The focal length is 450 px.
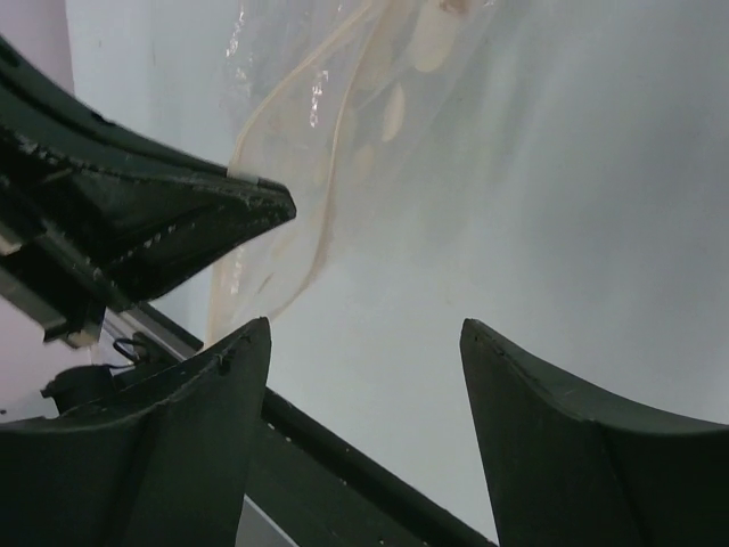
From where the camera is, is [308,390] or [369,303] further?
[308,390]

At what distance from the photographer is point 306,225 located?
382 mm

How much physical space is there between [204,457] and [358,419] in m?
0.32

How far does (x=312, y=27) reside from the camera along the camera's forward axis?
13.54 inches

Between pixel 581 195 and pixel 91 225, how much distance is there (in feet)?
0.78

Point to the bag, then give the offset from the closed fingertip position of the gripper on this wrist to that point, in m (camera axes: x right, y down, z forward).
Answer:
(376,103), offset (0.009, -0.138, 0.167)

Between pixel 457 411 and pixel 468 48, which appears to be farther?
pixel 457 411

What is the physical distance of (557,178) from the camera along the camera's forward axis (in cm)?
24.9

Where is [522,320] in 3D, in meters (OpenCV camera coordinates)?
(0.098, 0.030, 0.278)

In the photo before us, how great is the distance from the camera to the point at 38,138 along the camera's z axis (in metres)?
0.14

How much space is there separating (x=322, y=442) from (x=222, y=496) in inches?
13.53

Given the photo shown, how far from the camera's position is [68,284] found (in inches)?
6.80

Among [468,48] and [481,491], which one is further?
[481,491]

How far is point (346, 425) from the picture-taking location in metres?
0.40

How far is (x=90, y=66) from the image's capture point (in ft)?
1.97

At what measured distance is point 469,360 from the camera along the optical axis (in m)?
0.14

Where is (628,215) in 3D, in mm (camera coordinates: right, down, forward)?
(137, -30, 230)

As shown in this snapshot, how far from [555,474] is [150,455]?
0.07 meters
